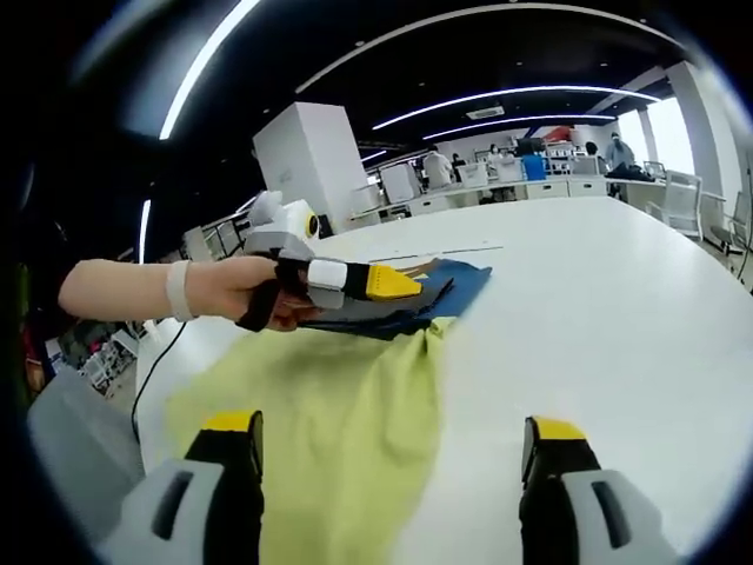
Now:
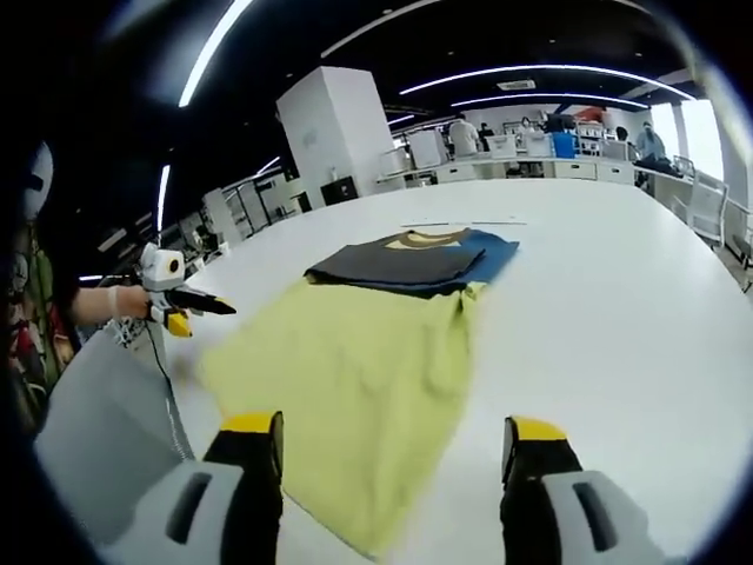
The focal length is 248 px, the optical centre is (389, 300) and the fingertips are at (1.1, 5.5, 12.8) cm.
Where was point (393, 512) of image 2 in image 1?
out of view
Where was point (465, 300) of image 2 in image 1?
[430, 339]
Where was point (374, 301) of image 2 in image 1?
[331, 346]
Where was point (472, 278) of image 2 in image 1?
[439, 312]
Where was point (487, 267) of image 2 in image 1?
[457, 299]
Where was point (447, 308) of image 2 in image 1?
[410, 350]
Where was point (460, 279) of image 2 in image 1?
[425, 315]
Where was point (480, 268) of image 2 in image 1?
[449, 301]
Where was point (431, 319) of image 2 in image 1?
[388, 365]
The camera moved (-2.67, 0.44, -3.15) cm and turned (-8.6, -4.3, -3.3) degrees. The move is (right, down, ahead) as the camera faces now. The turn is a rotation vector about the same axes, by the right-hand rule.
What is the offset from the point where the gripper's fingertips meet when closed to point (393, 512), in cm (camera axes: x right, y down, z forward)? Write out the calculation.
Match in image 1: out of view, so can't triangulate
Estimated depth: about 10.4 cm
Right of the camera: about 0.2 cm
Down from the camera: about 12.2 cm
From the fingertips = (right, down, depth) - fingertips = (0.2, 12.2, 10.4) - (1.1, 5.5, 12.8) = (-0.9, 6.7, -2.4) cm
Between the fingers? no
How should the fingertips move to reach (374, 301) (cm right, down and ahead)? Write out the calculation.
Match in image 1: (331, 346)
Lens distortion: too large to triangulate
Estimated depth: about 30.8 cm
Right of the camera = (x - centre x) * depth / focal length = (374 - 389) * 30.8 / 248 = -1.9 cm
Down from the camera = (y - centre y) * depth / focal length = (301 - 300) * 30.8 / 248 = 0.1 cm
From the fingertips = (right, down, depth) - fingertips = (-1.9, 0.1, 30.8) - (1.1, 5.5, 12.8) = (-3.0, -5.4, 18.0) cm
Between the fingers? no
